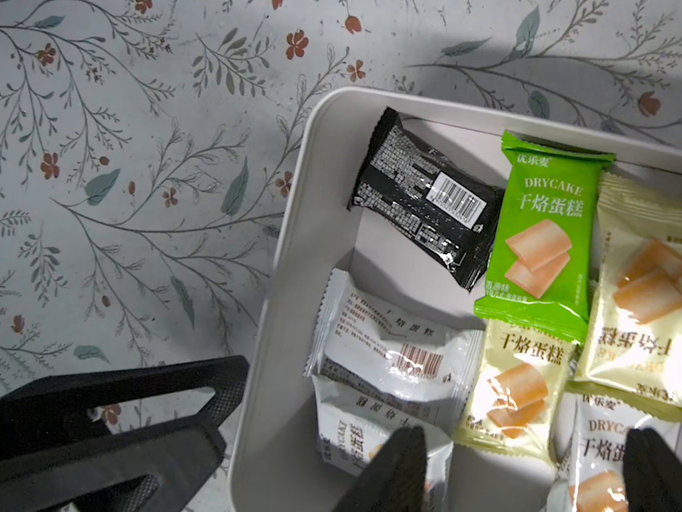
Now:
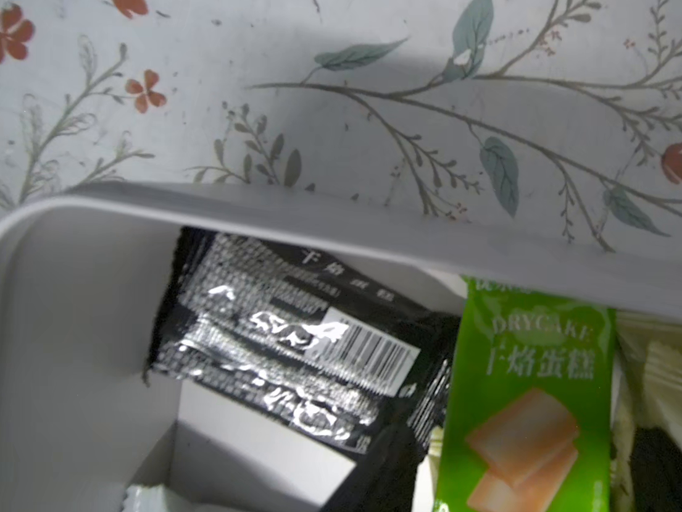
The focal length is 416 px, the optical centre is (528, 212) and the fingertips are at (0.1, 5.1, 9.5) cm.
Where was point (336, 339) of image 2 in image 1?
[443, 189]
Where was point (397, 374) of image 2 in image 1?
[473, 215]
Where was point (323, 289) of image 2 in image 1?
[438, 163]
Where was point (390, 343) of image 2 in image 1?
[470, 196]
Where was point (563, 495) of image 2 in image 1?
[559, 279]
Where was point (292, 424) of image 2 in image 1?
[416, 239]
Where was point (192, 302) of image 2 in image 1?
[376, 164]
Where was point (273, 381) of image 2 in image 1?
[410, 210]
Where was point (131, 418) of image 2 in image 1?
[340, 227]
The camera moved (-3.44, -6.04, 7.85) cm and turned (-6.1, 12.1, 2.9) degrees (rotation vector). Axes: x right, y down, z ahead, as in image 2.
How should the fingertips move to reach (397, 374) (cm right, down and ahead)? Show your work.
Match in image 1: (473, 215)
Lens distortion: small
Without the rotation = (473, 215) rotated by (6.1, -12.1, -2.9) degrees = (378, 175)
Shift in y = 175 - 374 = -199 px
Pixels from centre = 175 - 212 = -37 px
Depth = (focal length * move down - pixels from centre * move ahead) / shift = (416 * (-6.04) - (-37) * 7.85) / (-199) = (-2512.64 - (-290.45)) / (-199) = -2222.19 / (-199) = 11.2 cm
Right of the camera ~ -3.5 cm
Down from the camera ~ 4.1 cm
From the fingertips = (right, down, depth) - fingertips = (-3.5, 4.1, 11.2) - (0.1, 5.1, 9.5) = (-3.6, -1.0, 1.7) cm
Between the fingers? no
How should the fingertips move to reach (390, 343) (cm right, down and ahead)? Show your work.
Match in image 1: (470, 196)
Lens distortion: small
Without the rotation = (470, 196) rotated by (6.1, -12.1, -2.9) degrees = (373, 155)
Shift in y = 155 - 343 = -188 px
Pixels from centre = 155 - 212 = -57 px
Depth = (focal length * move down - pixels from centre * move ahead) / shift = (416 * (-6.04) - (-57) * 7.85) / (-188) = (-2512.64 - (-447.45)) / (-188) = -2065.19 / (-188) = 11.0 cm
Right of the camera ~ -3.7 cm
Down from the camera ~ 3.2 cm
From the fingertips = (right, down, depth) - fingertips = (-3.7, 3.2, 11.0) - (0.1, 5.1, 9.5) = (-3.8, -1.9, 1.5) cm
Between the fingers? no
